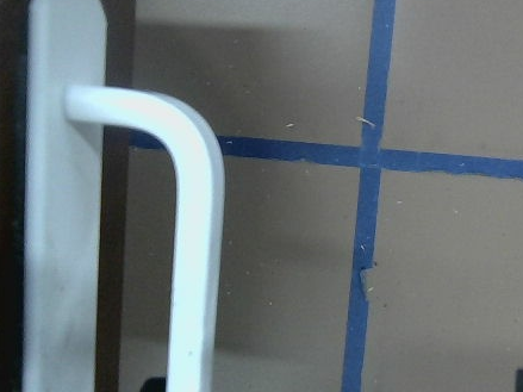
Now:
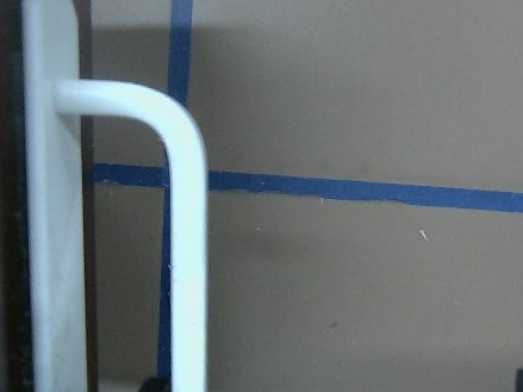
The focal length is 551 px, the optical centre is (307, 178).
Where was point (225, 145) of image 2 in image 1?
[425, 125]
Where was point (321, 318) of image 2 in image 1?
[517, 305]
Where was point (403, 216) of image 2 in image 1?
out of view
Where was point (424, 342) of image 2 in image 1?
out of view
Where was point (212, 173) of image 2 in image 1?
[410, 153]
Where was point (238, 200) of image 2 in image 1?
[436, 182]
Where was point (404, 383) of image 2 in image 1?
out of view
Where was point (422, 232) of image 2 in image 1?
out of view
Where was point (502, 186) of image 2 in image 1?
out of view
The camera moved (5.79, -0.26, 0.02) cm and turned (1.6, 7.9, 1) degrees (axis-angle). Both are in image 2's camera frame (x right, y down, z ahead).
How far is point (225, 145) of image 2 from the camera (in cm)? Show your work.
Same point in image 1: (425, 125)
Lens distortion: small
With the camera's turn undone = (425, 125) rotated by (-1.6, -7.9, -1) degrees = (346, 140)
Parallax in x = 346 - 225 = 121 px
Pixels from centre = 346 - 307 = 39 px
Depth = (focal length * move right - pixels from centre * move ahead) / parallax = (551 * 5.79 - 39 * 0.02) / 121 = (3190.29 - 0.78) / 121 = 3189.51 / 121 = 26.4 cm
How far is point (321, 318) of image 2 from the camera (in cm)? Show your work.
Same point in image 1: (517, 305)
Lens distortion: small
With the camera's turn undone = (517, 305) rotated by (-1.6, -7.9, -1) degrees = (437, 313)
Parallax in x = 437 - 321 = 116 px
Pixels from centre = 437 - 307 = 130 px
Depth = (focal length * move right - pixels from centre * move ahead) / parallax = (551 * 5.79 - 130 * 0.02) / 116 = (3190.29 - 2.6) / 116 = 3187.69 / 116 = 27.5 cm
